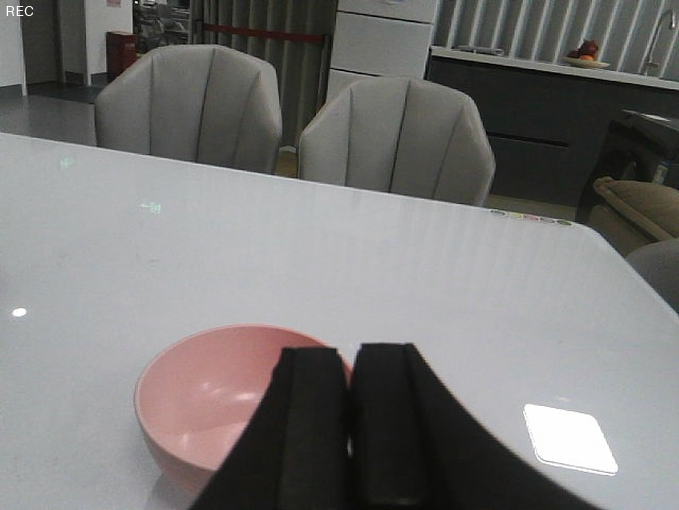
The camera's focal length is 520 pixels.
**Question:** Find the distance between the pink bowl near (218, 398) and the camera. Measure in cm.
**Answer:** 37.1 centimetres

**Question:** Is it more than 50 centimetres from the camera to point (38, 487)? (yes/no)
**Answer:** no

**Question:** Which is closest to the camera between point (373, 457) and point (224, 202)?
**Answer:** point (373, 457)

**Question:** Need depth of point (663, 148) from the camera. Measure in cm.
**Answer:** 172.9 centimetres

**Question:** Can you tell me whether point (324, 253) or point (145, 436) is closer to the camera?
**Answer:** point (145, 436)

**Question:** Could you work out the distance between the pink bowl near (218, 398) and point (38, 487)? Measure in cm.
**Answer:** 11.5 centimetres

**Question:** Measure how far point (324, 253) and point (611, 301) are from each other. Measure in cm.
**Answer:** 35.5 centimetres

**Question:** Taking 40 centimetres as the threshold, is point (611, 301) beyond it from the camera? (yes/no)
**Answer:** yes

